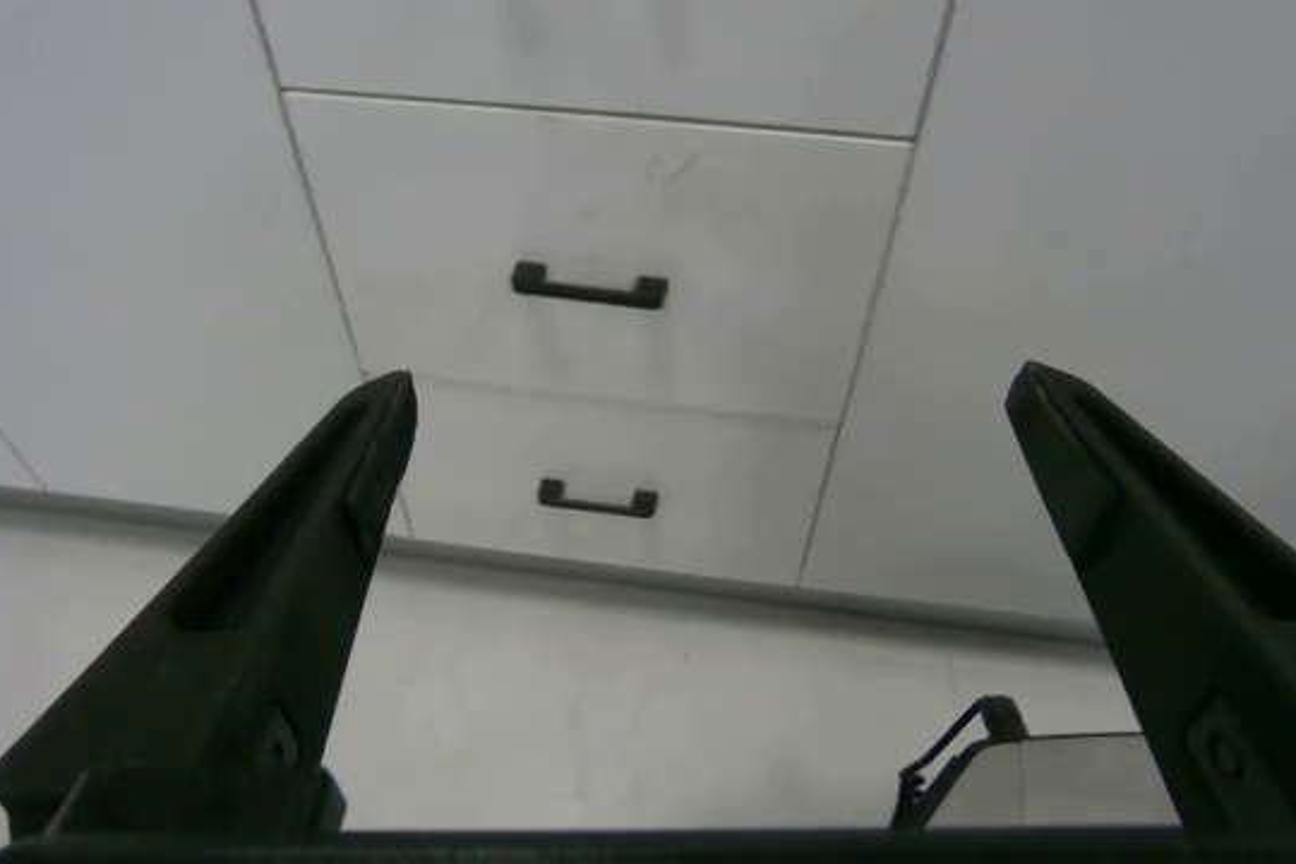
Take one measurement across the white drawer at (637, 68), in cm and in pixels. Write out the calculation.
Physical span ≈ 36.1 cm
Edges: (279, 68), (927, 68)
Span in pixels = 927 − 279 = 648 px
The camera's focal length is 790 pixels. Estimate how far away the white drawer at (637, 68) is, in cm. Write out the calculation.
Distance = focal length × physical span ÷ span in pixels = 790 × 36.1 ÷ 648 = 44.0 cm
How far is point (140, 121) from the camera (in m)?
0.478
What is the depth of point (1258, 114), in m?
0.407
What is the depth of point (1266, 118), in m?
0.408
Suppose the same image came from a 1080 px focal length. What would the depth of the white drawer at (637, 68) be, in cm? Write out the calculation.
Distance = focal length × physical span ÷ span in pixels = 1080 × 36.1 ÷ 648 = 60.2 cm
